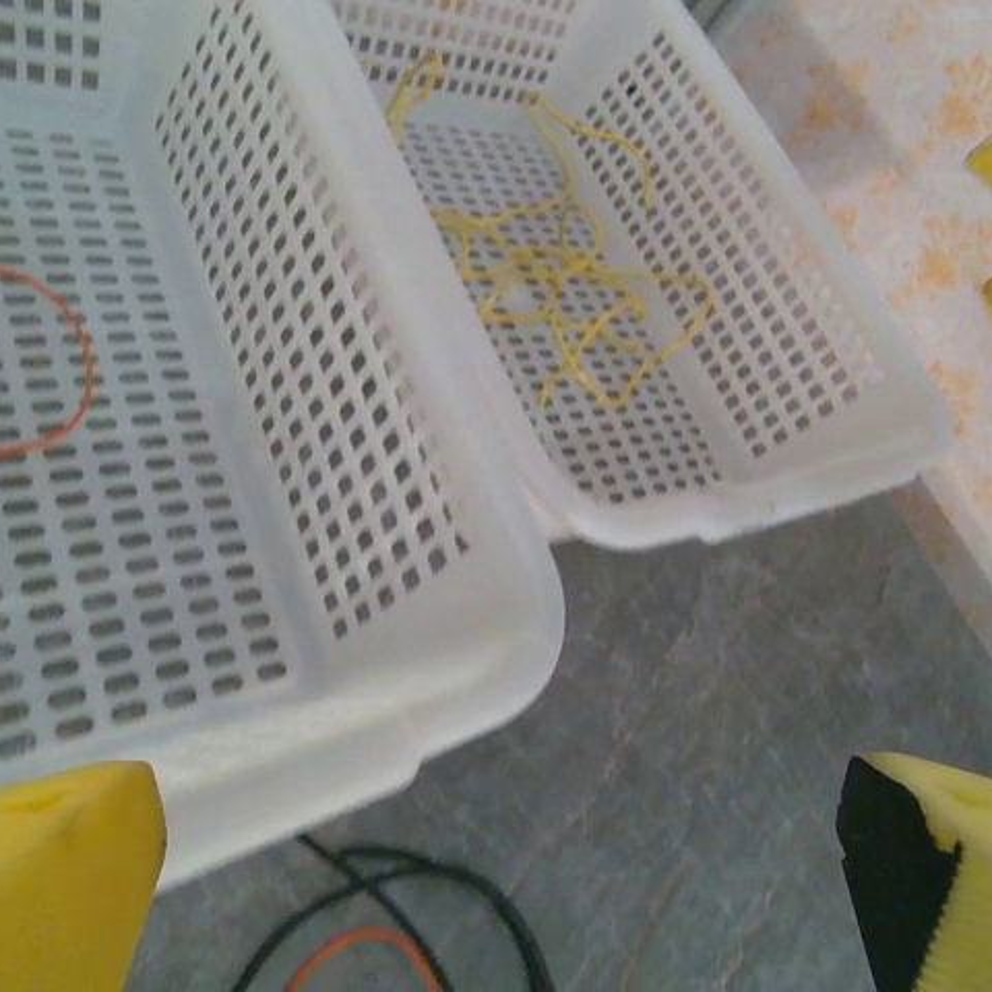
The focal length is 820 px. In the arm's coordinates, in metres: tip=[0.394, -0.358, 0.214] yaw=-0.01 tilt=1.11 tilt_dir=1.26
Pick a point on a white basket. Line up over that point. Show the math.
White basket: at (273, 587)
Spot straight below the gripper: (171, 936)
Offset right in the picture ≈ 0.012 m
Offset up in the picture ≈ 0.112 m
Picture right, in the arm's axes = (cos(yaw), sin(yaw)) = (cos(-0.01), sin(-0.01)) = (1.000, -0.010)
Picture up, in the arm's axes = (-sin(yaw), cos(yaw)) = (0.010, 1.000)
Move = offset right · picture right + offset up · picture up = 0.012 · (1.000, -0.010) + 0.112 · (0.010, 1.000) = (0.013, 0.112) m
Target = tip + move = (0.394, -0.358) + (0.013, 0.112) = (0.407, -0.246) m
Length of the move = √(0.013² + 0.112²) = 0.113 m
Already lined up (within 0.02 m)? 0.113 ≥ 0.02, so no
